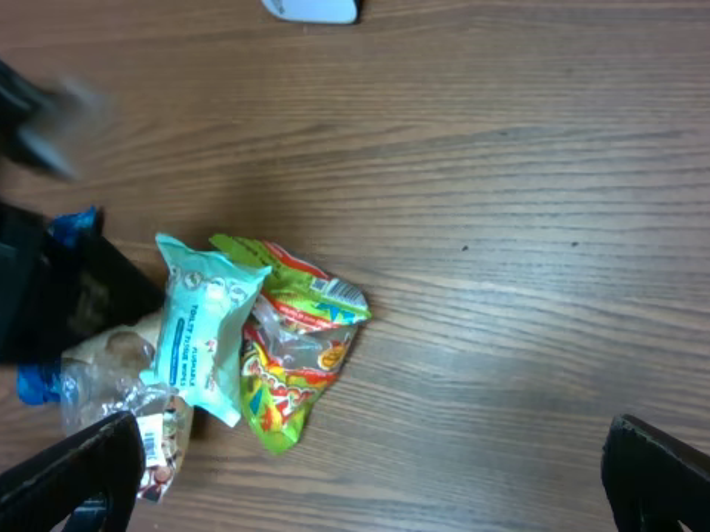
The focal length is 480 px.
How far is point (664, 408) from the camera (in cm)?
31.2
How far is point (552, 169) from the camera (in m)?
0.35
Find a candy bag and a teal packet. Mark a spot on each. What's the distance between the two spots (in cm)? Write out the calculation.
Candy bag: at (309, 309), depth ≈ 35.3 cm
Teal packet: at (215, 285), depth ≈ 32.1 cm
Gap in the image plane ≈ 6.2 cm
Depth gap = 35.3 - 32.1 = 3.2 cm
Distance = √(gap in the image plane² + depth gap²) = √(6.2² + 3.2²) = 7.0 cm
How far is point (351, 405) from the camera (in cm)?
37.6
